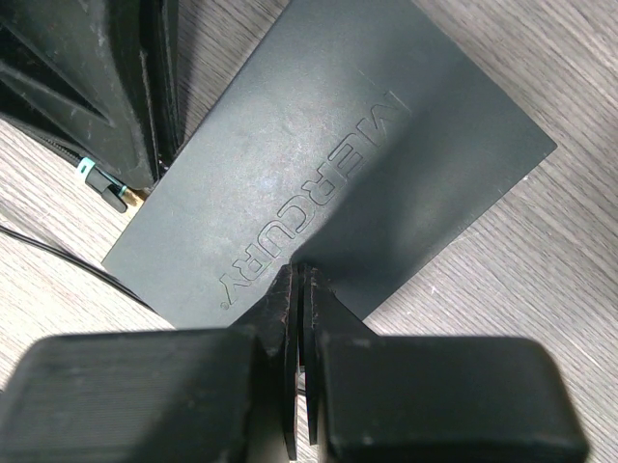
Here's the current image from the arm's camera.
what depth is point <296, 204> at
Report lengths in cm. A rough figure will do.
Depth: 15cm.
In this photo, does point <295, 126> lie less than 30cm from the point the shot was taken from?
yes
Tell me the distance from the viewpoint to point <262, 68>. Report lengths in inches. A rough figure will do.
The camera is 5in from point <262, 68>.
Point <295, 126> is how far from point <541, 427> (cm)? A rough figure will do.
Close to 12cm.
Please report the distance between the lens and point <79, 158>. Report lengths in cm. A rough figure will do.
Somewhere near 17cm.
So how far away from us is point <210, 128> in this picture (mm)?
I'd estimate 142mm.
